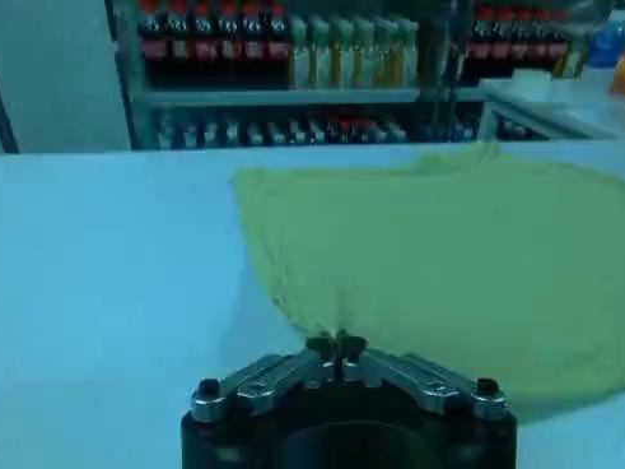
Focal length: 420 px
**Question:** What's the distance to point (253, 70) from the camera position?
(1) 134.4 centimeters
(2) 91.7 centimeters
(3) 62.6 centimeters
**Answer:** (1)

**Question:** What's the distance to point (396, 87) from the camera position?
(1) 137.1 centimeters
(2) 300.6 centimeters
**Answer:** (1)

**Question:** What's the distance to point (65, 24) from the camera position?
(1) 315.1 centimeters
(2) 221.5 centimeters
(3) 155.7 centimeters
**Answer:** (3)

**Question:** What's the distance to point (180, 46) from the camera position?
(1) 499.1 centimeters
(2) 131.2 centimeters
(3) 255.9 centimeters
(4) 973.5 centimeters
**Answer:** (2)

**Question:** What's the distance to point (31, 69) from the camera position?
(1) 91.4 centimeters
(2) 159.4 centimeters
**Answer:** (2)

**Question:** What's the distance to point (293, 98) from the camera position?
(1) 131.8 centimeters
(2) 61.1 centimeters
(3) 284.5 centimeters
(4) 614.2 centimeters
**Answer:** (1)

